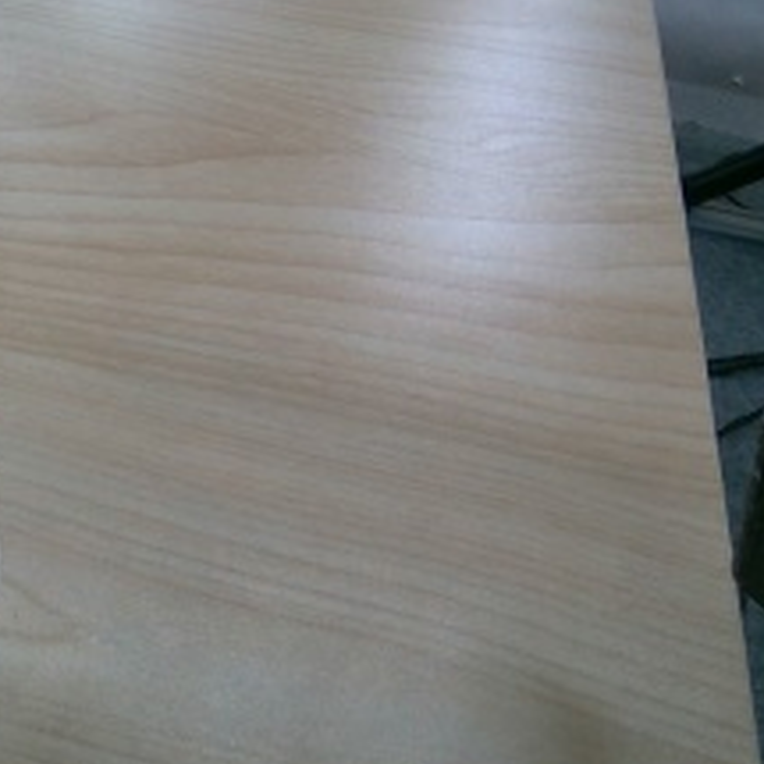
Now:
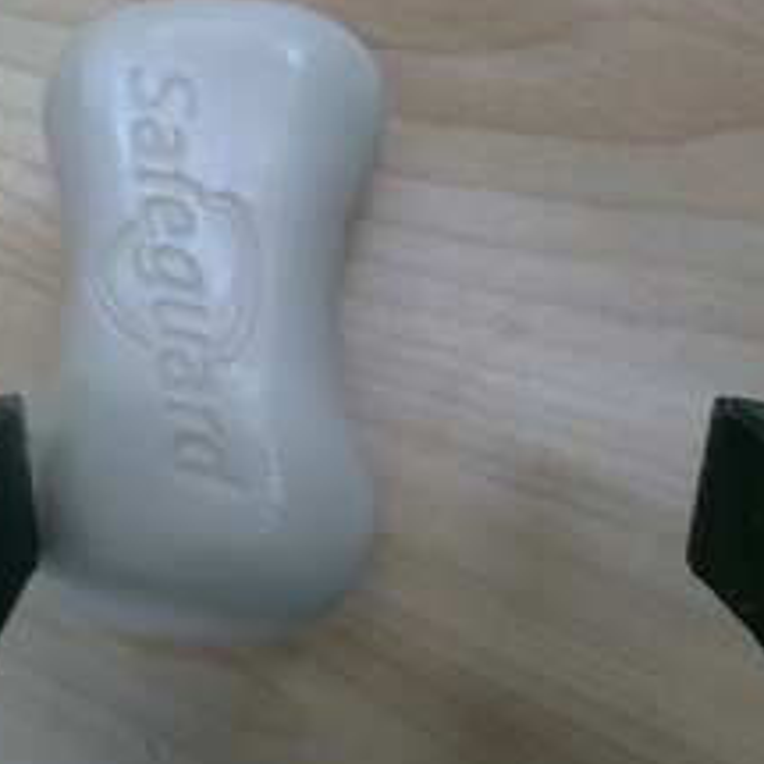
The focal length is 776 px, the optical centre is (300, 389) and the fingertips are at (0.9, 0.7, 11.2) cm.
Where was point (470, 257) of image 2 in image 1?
[8, 225]
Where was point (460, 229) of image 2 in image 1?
[2, 212]
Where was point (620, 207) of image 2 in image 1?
[125, 197]
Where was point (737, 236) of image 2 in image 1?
[208, 207]
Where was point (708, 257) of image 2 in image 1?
[186, 217]
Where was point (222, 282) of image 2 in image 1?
out of view
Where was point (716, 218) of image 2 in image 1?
[193, 199]
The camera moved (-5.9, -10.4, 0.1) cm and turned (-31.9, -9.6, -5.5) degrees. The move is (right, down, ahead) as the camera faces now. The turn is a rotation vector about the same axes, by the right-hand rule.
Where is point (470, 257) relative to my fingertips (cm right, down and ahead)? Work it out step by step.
Same point in image 1: (8, 225)
Lens distortion: small
Without the rotation = (8, 225) rotated by (31.9, 9.6, 5.5) degrees = (123, -361)
Disparity in y = -361 − 257 = -618 px
Pixels from centre = -361 − 389 = -750 px
Depth = (focal length × move down − pixels from centre × move ahead) ÷ disparity = (776 × (-10.4) − (-750) × 0.1) ÷ (-618) = (-8070.4 − (-75)) ÷ (-618) = -7995.4 ÷ (-618) = 12.9 cm
Right of the camera = (x − centre x) × depth ÷ focal length = (470 − 300) × 12.9 ÷ 776 = 2.8 cm
Down from the camera = (y − centre y) × depth ÷ focal length = (257 − 389) × 12.9 ÷ 776 = -2.2 cm
Offset = (right, down, depth) − fingertips = (2.8, -2.2, 12.9) − (0.9, 0.7, 11.2) = (1.9, -2.9, 1.7) cm
Between the fingers? no
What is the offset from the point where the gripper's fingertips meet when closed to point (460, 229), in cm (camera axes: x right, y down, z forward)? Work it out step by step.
Same point in image 1: (2, 212)
Lens distortion: small
Without the rotation = (2, 212) rotated by (31.9, 9.6, 5.5) degrees = (115, -384)
Disparity in y = -384 − 229 = -613 px
Pixels from centre = -384 − 389 = -773 px
Depth = (focal length × move down − pixels from centre × move ahead) ÷ disparity = (776 × (-10.4) − (-773) × 0.1) ÷ (-613) = (-8070.4 − (-77.3)) ÷ (-613) = -7993.1 ÷ (-613) = 13.0 cm
Right of the camera = (x − centre x) × depth ÷ focal length = (460 − 300) × 13.0 ÷ 776 = 2.7 cm
Down from the camera = (y − centre y) × depth ÷ focal length = (229 − 389) × 13.0 ÷ 776 = -2.7 cm
Offset = (right, down, depth) − fingertips = (2.7, -2.7, 13.0) − (0.9, 0.7, 11.2) = (1.8, -3.4, 1.8) cm
Between the fingers? no
